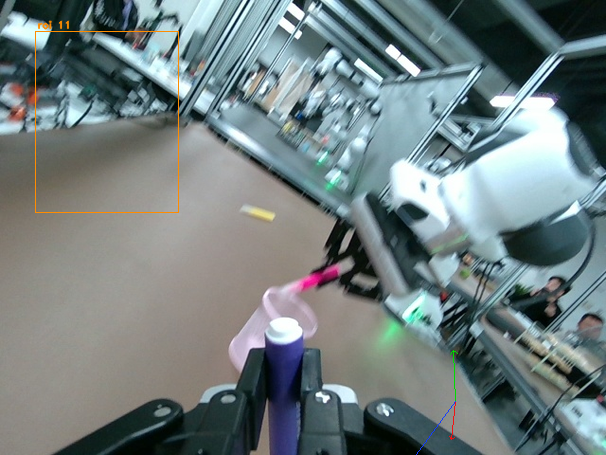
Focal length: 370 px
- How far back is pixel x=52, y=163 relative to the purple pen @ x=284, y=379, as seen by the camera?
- approximately 20 in
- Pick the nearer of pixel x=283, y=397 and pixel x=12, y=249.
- pixel x=283, y=397
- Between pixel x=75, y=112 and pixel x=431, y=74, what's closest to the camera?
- pixel x=75, y=112
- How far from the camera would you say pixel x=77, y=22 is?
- approximately 42 in
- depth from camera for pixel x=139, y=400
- approximately 15 in
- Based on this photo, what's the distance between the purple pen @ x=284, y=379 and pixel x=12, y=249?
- approximately 17 in
